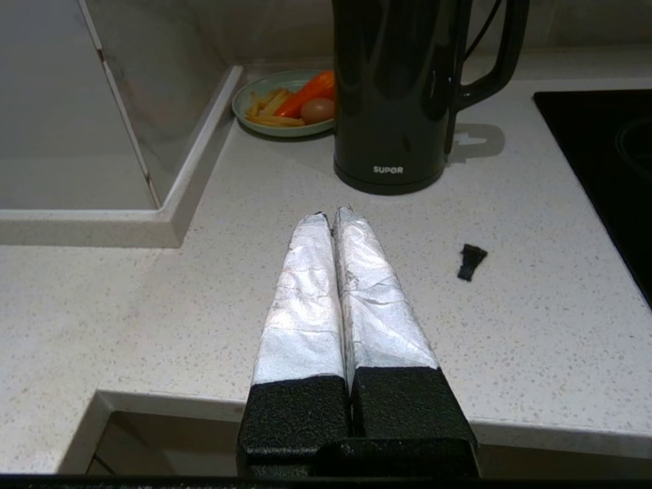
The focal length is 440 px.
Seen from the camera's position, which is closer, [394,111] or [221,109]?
[394,111]

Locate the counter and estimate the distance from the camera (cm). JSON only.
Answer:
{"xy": [60, 299], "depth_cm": 43.7}

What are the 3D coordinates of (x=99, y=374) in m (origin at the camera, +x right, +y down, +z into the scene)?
(-0.199, 0.114, 0.372)

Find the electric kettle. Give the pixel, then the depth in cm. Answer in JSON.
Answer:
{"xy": [396, 96], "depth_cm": 46.2}

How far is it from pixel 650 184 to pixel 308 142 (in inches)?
16.41

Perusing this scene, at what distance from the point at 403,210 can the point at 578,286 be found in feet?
0.623

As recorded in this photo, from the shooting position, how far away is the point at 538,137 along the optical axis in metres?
0.619

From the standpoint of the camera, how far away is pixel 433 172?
1.780 feet

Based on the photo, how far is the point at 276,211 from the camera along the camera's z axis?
529 mm

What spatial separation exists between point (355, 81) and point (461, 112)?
26.7 cm

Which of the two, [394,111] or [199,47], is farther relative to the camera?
[199,47]

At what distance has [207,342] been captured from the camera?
0.396 meters

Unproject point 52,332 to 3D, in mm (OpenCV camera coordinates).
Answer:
(-264, 85, 407)

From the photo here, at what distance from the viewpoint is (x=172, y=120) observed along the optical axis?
499mm

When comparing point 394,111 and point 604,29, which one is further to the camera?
point 604,29

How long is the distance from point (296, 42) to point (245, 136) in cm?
20.4

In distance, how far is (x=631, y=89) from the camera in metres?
0.695

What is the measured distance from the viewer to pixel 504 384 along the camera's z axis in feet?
1.200

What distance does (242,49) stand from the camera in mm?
749
